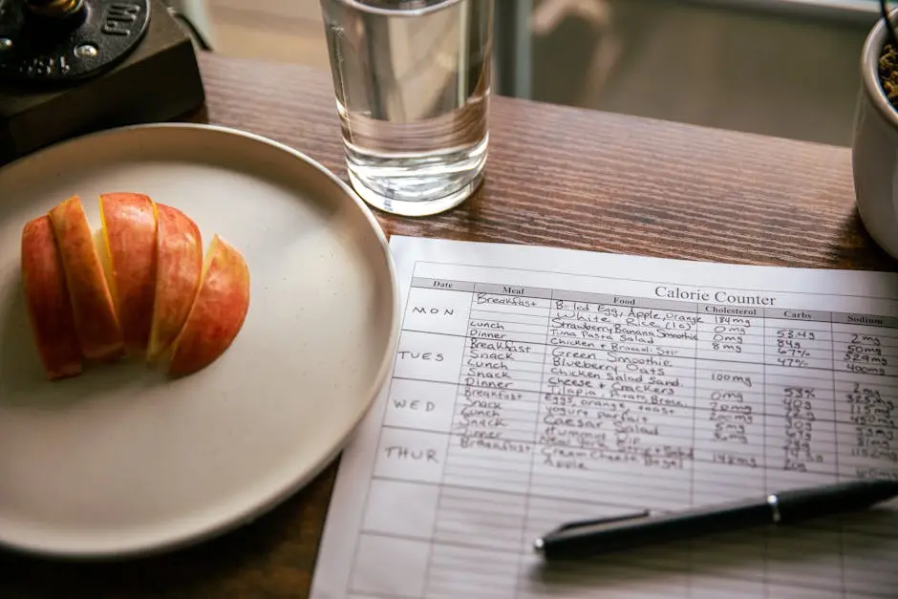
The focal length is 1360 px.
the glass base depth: 63.6 cm
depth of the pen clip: 52.9 cm
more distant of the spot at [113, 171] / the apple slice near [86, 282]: The spot at [113, 171]
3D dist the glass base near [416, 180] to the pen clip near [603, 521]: 19.3 cm
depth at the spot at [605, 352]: 58.5 cm
